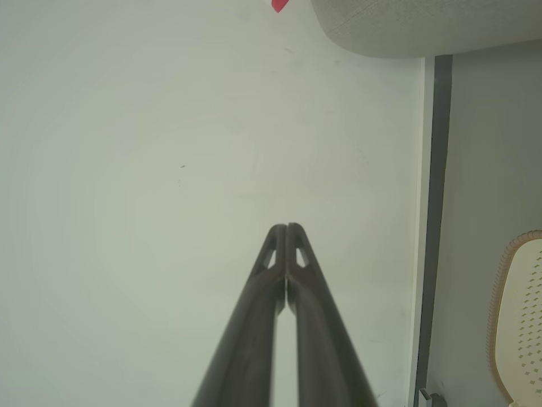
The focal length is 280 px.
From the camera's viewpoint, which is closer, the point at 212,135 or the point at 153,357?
the point at 212,135

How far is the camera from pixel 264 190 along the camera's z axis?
60.0 centimetres

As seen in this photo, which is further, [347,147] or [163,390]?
[163,390]

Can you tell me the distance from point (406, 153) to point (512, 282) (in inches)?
13.89

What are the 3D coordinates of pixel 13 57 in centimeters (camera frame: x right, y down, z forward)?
(-42.7, -24.2, 48.9)

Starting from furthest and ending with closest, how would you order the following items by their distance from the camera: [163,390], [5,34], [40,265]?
[163,390] > [40,265] > [5,34]

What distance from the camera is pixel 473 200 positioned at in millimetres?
535

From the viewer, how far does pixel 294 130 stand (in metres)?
0.571

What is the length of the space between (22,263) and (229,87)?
56.4 cm

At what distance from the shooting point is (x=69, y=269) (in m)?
0.613

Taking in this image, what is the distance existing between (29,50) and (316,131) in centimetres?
51.2

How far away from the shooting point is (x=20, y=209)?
0.568 metres

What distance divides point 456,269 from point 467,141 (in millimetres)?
292

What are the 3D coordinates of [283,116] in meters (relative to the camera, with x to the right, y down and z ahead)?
(0.025, -0.173, 0.560)

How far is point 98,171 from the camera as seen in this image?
1.837 feet

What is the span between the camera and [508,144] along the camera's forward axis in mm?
444

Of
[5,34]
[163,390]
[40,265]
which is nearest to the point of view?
[5,34]

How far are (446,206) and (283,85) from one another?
45.9 centimetres

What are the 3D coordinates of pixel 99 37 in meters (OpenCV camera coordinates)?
(-0.286, -0.277, 0.496)

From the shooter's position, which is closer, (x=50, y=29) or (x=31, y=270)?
(x=50, y=29)

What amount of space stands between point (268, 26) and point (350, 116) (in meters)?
0.224

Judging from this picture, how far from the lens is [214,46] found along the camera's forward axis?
51.6 centimetres

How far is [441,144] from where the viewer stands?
0.607m
